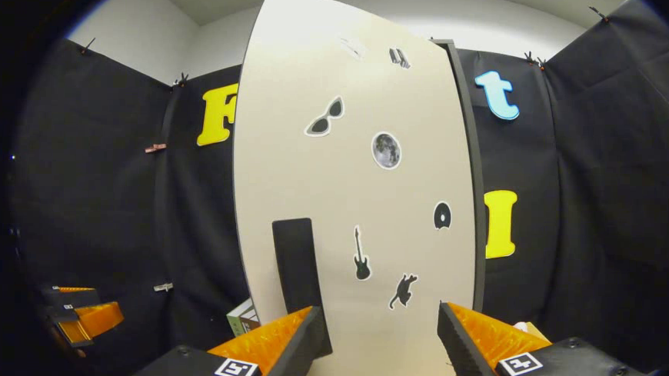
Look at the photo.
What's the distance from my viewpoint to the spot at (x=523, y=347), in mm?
59
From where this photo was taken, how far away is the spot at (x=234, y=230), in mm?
973
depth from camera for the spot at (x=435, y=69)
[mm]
352
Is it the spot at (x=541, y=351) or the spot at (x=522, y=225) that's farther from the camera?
spot at (x=522, y=225)
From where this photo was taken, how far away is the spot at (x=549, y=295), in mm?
733
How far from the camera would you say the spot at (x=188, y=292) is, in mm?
922
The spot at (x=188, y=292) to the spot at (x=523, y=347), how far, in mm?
1257
